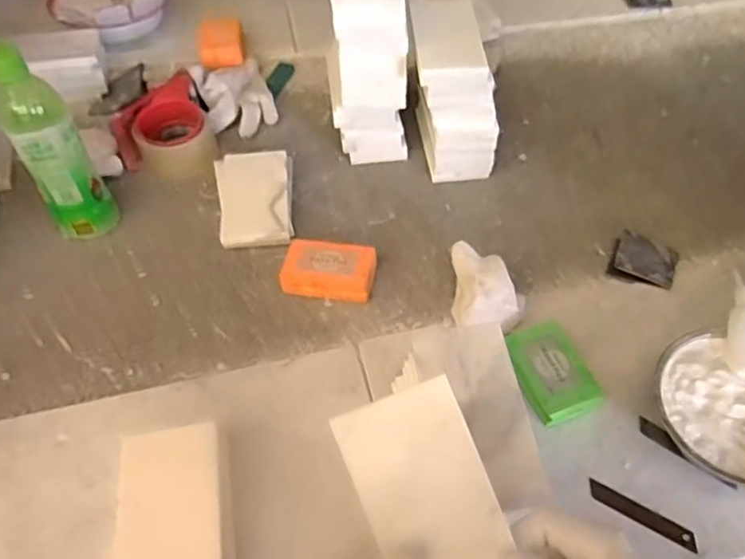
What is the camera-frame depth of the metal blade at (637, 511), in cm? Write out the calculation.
Edge pixels: (589, 487), (696, 544)
True size across the view ~ 10.6 cm
Apparent size = sqrt((696 - 589)**2 + (544 - 487)**2) = 121 px
Focal length ~ 630 px
Depth = focal length * true size / apparent size = 630 * 10.6 / 121 = 55.2 cm
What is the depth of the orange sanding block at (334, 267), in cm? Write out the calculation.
Edge pixels: (282, 265), (375, 276)
True size across the view ~ 10.2 cm
Apparent size = sqrt((375 - 282)**2 + (276 - 265)**2) = 94 px
Depth = focal length * true size / apparent size = 630 * 10.2 / 94 = 68.4 cm
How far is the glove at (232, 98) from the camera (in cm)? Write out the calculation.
Edge pixels: (187, 69), (277, 121)
True size across the view ~ 14.1 cm
Apparent size = sqrt((277 - 187)**2 + (121 - 69)**2) = 104 px
Depth = focal length * true size / apparent size = 630 * 14.1 / 104 = 85.4 cm
